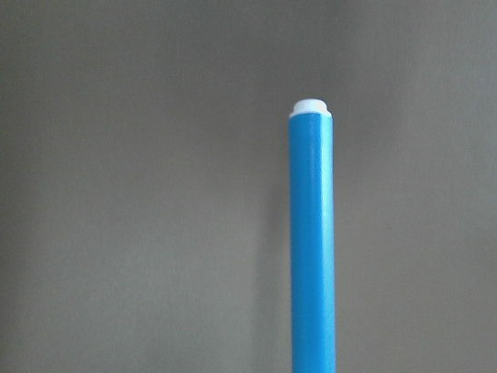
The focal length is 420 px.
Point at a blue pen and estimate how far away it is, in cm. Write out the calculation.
Location: (309, 119)
Edges: (291, 266), (333, 266)
Size in the image = 333 - 291 = 42 px
True size ≈ 1.4 cm
Depth = focal length × true size / size in the image = 420 × 1.4 / 42 = 14.0 cm
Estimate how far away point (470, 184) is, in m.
0.289
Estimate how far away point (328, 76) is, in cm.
25.4
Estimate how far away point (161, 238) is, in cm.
24.9
